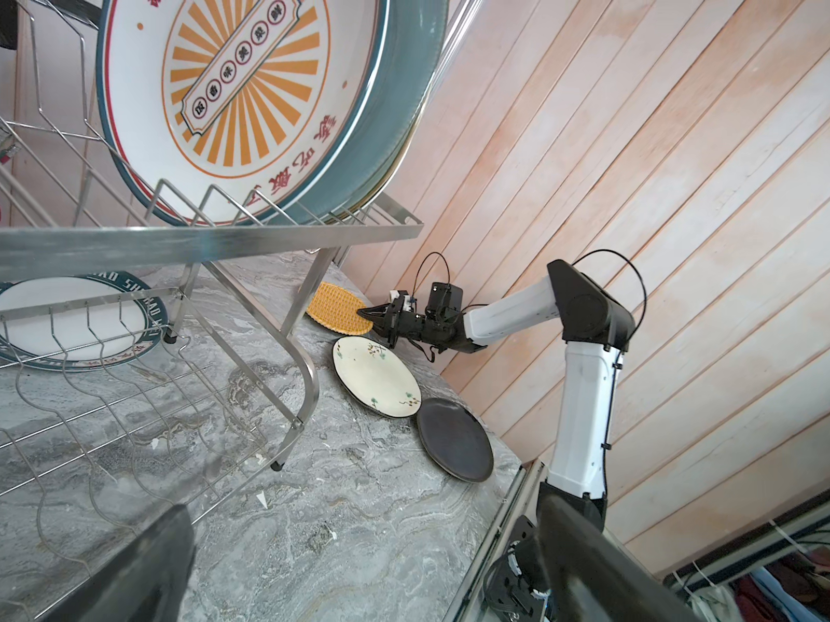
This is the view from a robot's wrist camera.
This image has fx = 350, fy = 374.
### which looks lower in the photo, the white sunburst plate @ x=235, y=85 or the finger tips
In the photo, the finger tips appear lower than the white sunburst plate @ x=235, y=85.

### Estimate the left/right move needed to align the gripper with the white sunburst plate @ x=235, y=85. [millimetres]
The lateral move that lines the hand up with the white sunburst plate @ x=235, y=85 is 75 millimetres to the left.

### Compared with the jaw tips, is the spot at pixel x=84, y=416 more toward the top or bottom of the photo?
The spot at pixel x=84, y=416 is closer to the top edge than the jaw tips.

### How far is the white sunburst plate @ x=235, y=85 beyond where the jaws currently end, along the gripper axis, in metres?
The gripper's remaining advance to be level with the white sunburst plate @ x=235, y=85 is 0.189 metres.

